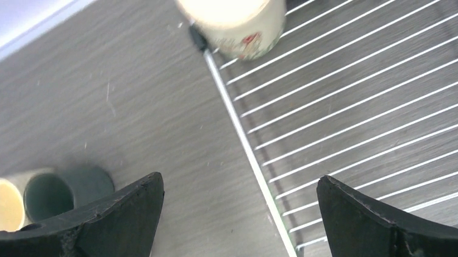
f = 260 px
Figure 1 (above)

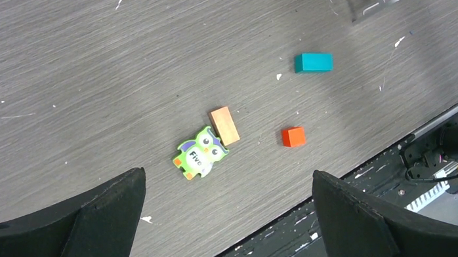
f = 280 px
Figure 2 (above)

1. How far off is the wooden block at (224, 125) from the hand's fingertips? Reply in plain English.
roughly 23.9 cm
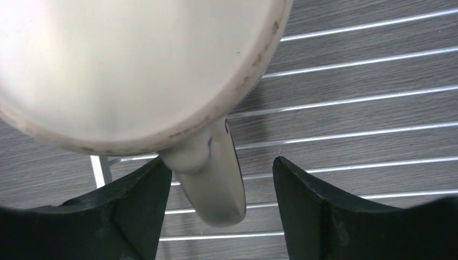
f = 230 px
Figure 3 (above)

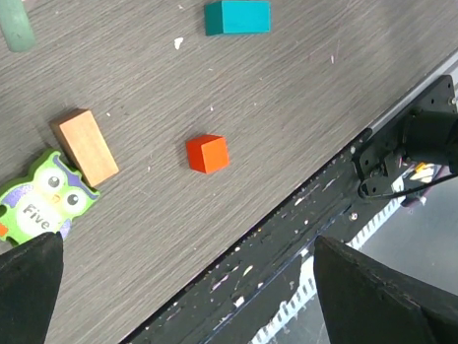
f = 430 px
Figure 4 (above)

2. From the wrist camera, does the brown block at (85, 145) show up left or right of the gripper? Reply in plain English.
From what I can see, left.
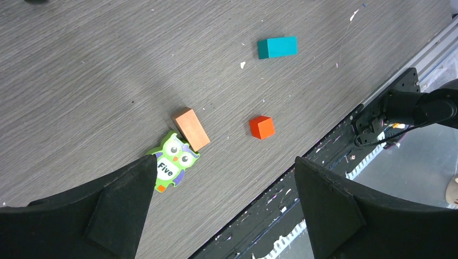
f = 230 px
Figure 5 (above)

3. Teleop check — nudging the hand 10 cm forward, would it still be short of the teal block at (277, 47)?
yes
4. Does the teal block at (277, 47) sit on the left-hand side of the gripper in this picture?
no
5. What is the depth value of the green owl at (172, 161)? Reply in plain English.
Estimated at 29.1 cm.
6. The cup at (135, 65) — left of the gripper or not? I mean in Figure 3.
yes
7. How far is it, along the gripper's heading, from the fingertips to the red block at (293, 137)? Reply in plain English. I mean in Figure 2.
Something like 18.4 cm.
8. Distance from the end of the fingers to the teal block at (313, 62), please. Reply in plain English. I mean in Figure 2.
That's about 32.0 cm.
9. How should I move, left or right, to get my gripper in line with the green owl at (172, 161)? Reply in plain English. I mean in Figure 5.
left
